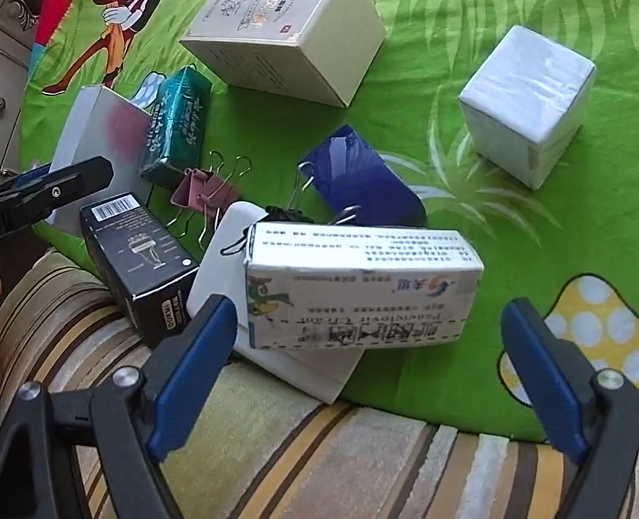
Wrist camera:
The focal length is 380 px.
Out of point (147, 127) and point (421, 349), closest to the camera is point (421, 349).
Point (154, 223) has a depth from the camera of 19.3 cm.
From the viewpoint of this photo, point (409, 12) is 17.4 cm away.
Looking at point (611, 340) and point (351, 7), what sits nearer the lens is point (611, 340).
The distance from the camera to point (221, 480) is 11.9 cm.
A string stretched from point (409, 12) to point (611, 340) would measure 19.1 cm.
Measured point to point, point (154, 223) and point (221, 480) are 13.2 cm apart.
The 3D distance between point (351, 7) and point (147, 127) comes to 14.9 cm.
